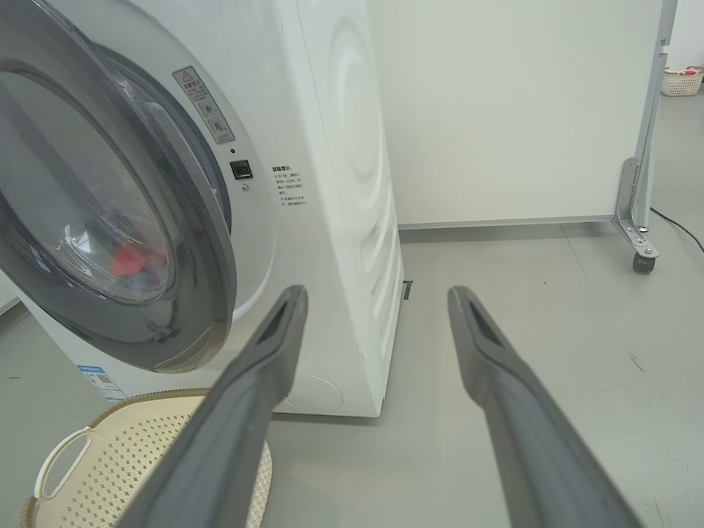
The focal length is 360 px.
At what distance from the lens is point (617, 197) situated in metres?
0.90

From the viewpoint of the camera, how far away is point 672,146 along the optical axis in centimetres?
142.7

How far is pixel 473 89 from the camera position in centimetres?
84.1

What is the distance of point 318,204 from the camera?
0.41m

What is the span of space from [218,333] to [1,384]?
0.94 metres

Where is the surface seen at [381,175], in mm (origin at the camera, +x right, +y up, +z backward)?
(56, 169, -701)

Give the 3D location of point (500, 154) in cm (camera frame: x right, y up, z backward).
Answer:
(36.8, 27.3, -90.2)

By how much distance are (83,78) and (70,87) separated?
28 millimetres

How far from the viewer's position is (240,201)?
0.44 m

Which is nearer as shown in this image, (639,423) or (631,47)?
(639,423)

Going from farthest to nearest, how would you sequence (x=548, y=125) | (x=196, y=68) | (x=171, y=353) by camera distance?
(x=548, y=125) > (x=171, y=353) > (x=196, y=68)

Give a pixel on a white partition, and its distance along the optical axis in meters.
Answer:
(518, 110), 0.845 meters

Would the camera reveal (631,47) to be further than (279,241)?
Yes

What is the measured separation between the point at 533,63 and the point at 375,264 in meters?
0.59

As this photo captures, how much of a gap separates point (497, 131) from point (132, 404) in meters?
0.94

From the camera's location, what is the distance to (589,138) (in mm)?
842

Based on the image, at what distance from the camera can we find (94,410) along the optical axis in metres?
0.76

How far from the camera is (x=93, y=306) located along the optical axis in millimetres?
518
